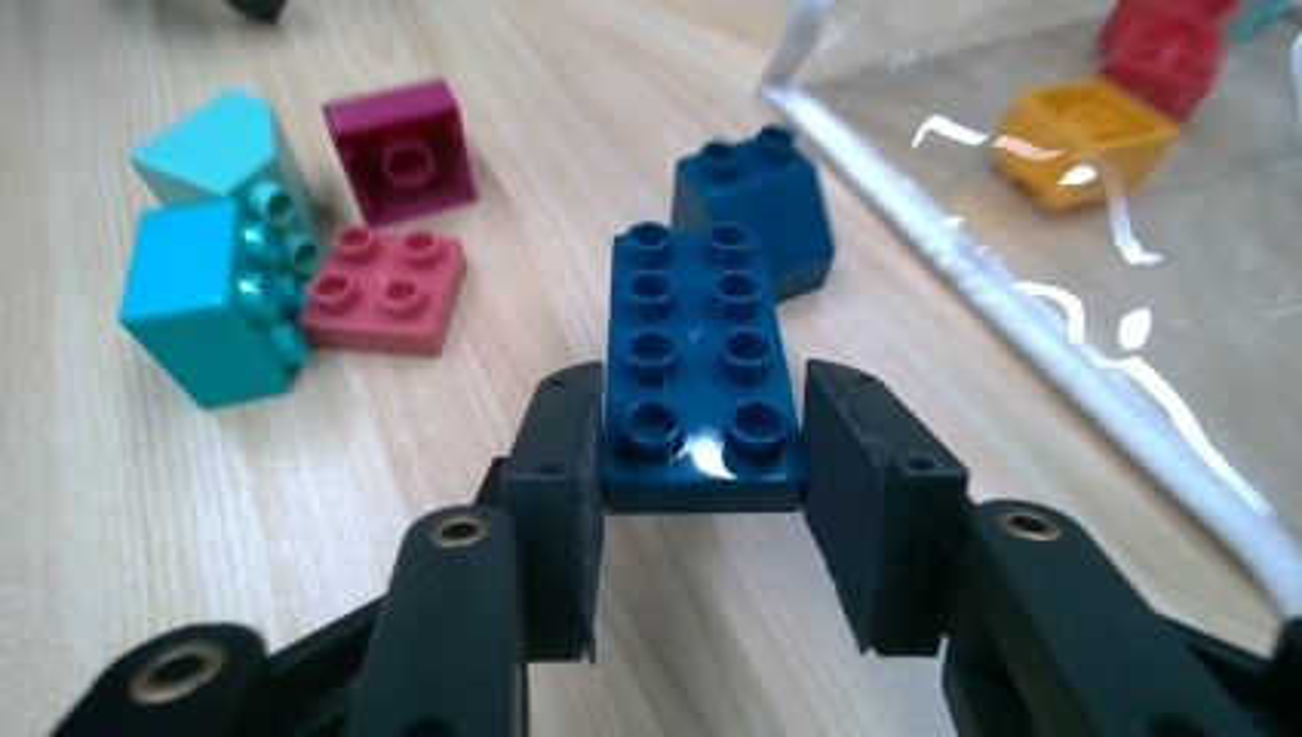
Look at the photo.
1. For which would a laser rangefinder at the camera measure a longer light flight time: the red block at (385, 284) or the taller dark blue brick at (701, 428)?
the red block
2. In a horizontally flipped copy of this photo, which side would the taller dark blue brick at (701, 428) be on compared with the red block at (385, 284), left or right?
left
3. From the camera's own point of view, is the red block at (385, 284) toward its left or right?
left
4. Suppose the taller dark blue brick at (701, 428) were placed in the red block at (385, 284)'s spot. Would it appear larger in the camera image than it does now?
no
